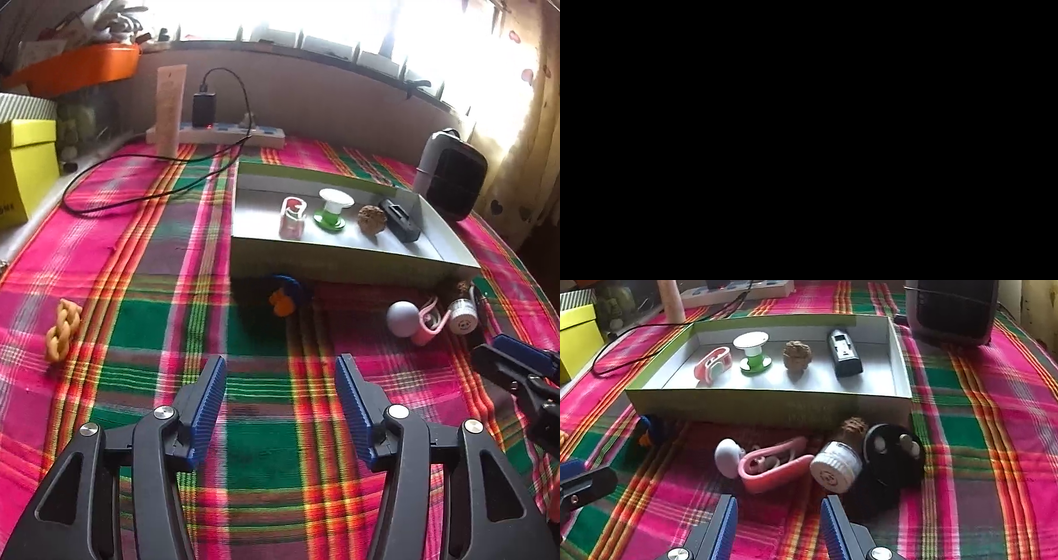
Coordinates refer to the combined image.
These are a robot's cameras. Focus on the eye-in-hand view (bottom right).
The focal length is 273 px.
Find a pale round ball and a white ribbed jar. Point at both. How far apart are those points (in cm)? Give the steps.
Pale round ball: pixel (729, 457), depth: about 17.1 cm
White ribbed jar: pixel (836, 466), depth: about 14.8 cm
Gap in the image plane: about 6.3 cm
Depth gap = 17.1 - 14.8 = 2.3 cm
Total distance = sqrt(gap in the image plane^2 + depth gap^2) = sqrt(6.3^2 + 2.3^2) = 6.7 cm
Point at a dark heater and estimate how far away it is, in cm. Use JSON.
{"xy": [951, 290], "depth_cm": 22.8}
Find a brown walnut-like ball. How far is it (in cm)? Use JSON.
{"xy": [796, 354], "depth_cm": 24.5}
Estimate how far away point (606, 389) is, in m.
0.32
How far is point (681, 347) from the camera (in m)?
0.30
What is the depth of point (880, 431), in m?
0.16
